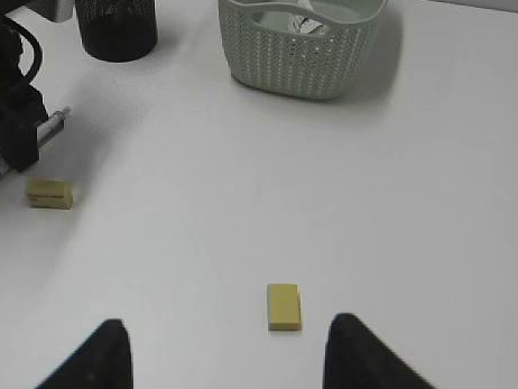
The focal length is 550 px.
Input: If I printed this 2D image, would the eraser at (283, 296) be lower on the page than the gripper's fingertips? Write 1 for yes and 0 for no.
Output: 0.
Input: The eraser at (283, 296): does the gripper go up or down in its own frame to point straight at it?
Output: In gripper coordinates, pointing straight at the eraser at (283, 296) requires the gripper to move down.
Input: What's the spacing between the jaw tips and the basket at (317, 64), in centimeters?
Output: The fingertips are 41.7 centimeters from the basket at (317, 64).
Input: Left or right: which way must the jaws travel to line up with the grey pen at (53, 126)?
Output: Going by the photo, left.
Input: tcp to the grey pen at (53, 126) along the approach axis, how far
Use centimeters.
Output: The grey pen at (53, 126) is 39.2 centimeters ahead.
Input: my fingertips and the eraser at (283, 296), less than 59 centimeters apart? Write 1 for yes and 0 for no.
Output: 1
